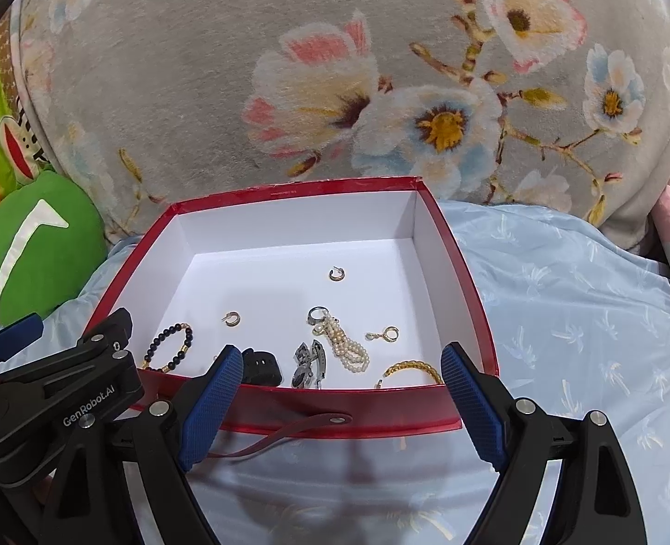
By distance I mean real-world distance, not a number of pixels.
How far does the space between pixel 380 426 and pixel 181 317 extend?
0.26 meters

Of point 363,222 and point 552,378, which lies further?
point 363,222

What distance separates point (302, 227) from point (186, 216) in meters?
0.16

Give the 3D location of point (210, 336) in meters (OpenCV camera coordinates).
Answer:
(-0.135, 0.069, 0.285)

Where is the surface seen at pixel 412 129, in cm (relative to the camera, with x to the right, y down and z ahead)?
(10.1, -18.9, 33.5)

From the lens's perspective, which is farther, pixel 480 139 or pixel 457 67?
pixel 480 139

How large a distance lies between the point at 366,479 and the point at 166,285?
12.39 inches

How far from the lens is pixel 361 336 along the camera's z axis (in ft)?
0.89

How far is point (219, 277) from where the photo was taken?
0.35 meters

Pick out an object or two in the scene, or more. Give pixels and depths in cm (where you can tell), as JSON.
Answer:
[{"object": "red box", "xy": [474, 332], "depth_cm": 17.7}, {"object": "pearl bracelet", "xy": [348, 346]}]

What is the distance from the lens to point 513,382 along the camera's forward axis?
21.9cm

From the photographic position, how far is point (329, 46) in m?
0.26

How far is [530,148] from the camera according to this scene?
327 mm

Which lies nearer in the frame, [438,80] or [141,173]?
[438,80]

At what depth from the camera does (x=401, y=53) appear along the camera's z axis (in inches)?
10.20

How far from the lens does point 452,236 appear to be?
0.744ft

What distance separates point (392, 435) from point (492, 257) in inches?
9.88

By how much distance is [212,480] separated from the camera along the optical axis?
0.17 m
